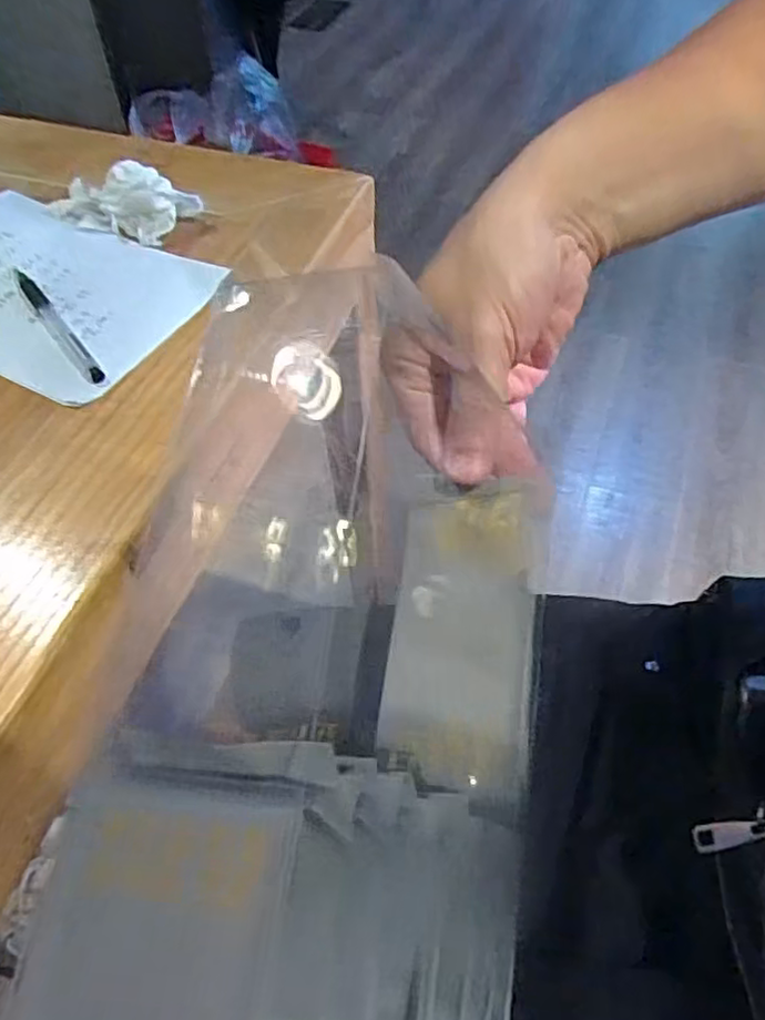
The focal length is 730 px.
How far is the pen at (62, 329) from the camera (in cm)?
46.7
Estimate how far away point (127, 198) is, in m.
0.516
